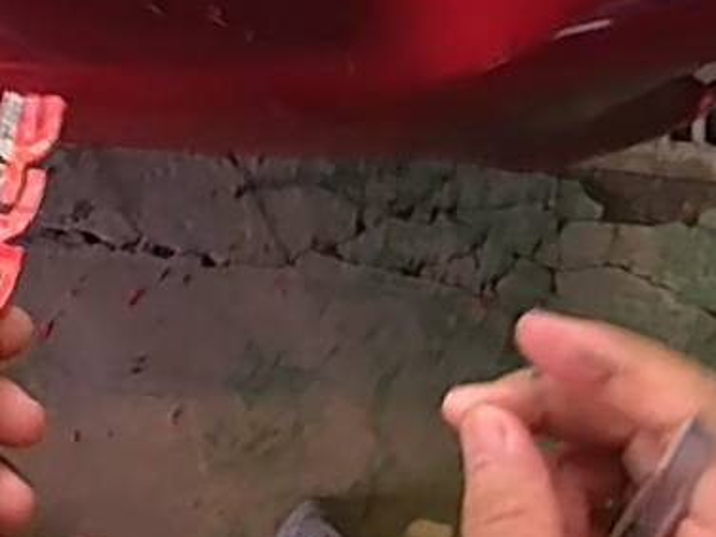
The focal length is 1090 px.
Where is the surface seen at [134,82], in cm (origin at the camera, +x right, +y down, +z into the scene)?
(-17.8, -14.7, 83.9)

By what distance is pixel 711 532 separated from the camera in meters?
0.266

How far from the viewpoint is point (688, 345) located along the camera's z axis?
149.6 centimetres

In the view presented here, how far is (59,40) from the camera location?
797 millimetres

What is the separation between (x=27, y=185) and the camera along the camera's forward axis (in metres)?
0.303

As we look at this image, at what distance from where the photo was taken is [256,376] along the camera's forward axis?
4.517 feet

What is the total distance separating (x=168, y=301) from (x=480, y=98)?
53.2 centimetres

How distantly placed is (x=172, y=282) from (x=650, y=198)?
2.225ft

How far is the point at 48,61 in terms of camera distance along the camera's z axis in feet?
2.640

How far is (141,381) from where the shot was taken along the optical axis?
138.3cm

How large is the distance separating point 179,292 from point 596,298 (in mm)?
544

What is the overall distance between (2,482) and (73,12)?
1.879 ft

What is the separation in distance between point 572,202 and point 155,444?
2.162 ft

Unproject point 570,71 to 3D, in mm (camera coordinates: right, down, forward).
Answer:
(193, -185, 1041)

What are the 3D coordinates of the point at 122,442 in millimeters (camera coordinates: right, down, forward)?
(-300, 220, 1372)

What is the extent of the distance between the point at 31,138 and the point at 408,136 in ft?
2.610

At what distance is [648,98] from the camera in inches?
41.39

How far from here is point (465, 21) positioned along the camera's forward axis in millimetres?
832
